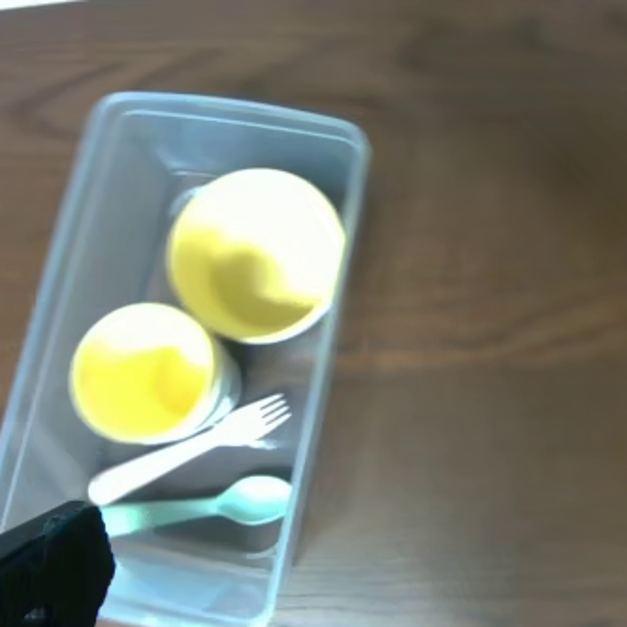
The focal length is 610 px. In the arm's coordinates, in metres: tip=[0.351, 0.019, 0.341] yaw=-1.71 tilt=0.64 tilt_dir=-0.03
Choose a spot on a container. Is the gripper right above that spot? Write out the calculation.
Container: at (189, 577)
Where the gripper would land: (431, 484)
Gap right in the picture ≈ -0.175 m
Gap up in the picture ≈ -0.068 m
Picture right, in the arm's axes = (cos(yaw), sin(yaw)) = (cos(-1.71), sin(-1.71)) = (-0.139, -0.990)
Picture up, in the arm's axes = (-sin(yaw), cos(yaw)) = (0.990, -0.139)
Move = gap right · picture right + gap up · picture up = -0.175 · (-0.139, -0.990) + (-0.068) · (0.990, -0.139) = (-0.043, 0.183) m
Goal = tip + move = (0.351, 0.019) + (-0.043, 0.183) = (0.308, 0.202) m
Distance to move = √((-0.043)² + 0.183²) = 0.188 m
Lined up (within 0.02 m)? 0.188 ≥ 0.02, so no
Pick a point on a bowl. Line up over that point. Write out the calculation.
Bowl: at (257, 253)
Where the gripper would land: (431, 484)
Gap right in the picture ≈ -0.128 m
Gap up in the picture ≈ 0.167 m
Picture right, in the arm's axes = (cos(yaw), sin(yaw)) = (cos(-1.71), sin(-1.71)) = (-0.139, -0.990)
Picture up, in the arm's axes = (-sin(yaw), cos(yaw)) = (0.990, -0.139)
Move = gap right · picture right + gap up · picture up = -0.128 · (-0.139, -0.990) + 0.167 · (0.990, -0.139) = (0.183, 0.104) m
Goal = tip + move = (0.351, 0.019) + (0.183, 0.104) = (0.534, 0.123) m
Distance to move = √(0.183² + 0.104²) = 0.210 m
Lined up to begin with (within 0.02 m)? 0.210 ≥ 0.02, so no
